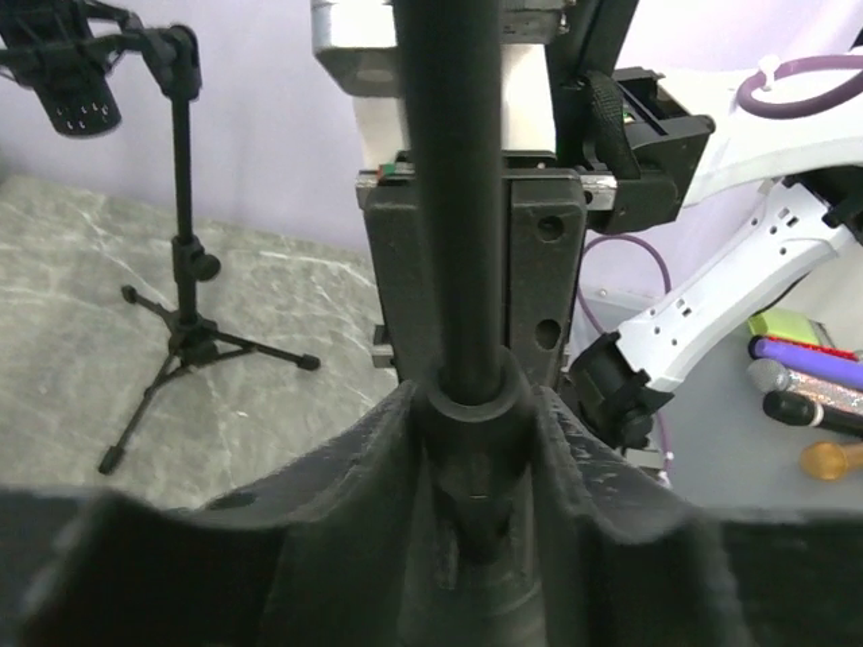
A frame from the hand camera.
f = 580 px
[request] Subtracting the camera distance of the thin black pole at pixel (x=448, y=30) from that of the small tripod at pixel (x=166, y=46), is the result negative or positive?
Options: positive | negative
[reply] positive
[request] If you push the small tripod at pixel (x=166, y=46) sideways from its right side, as seen from the camera, does it move toward the gripper or away from the gripper?
Options: toward the gripper | away from the gripper
[reply] away from the gripper
[request] Would someone who claims the small tripod at pixel (x=166, y=46) lies right of the image centre be mistaken?
Options: yes | no
[reply] yes
[request] If the camera focused exactly on the microphone at pixel (x=58, y=61), would the thin black pole at pixel (x=448, y=30) be blurred because it lies in front of the focus or behind the focus?
Options: behind the focus | in front of the focus
[reply] in front of the focus
[request] When the microphone at pixel (x=58, y=61) is pulled away from the thin black pole at pixel (x=448, y=30), which side of the microphone at pixel (x=58, y=61) goes last, right or left?
Options: left | right
[reply] right
[request] Turned upside down by a half turn, would the image show the microphone at pixel (x=58, y=61) in its right half?
Options: no | yes
[reply] yes
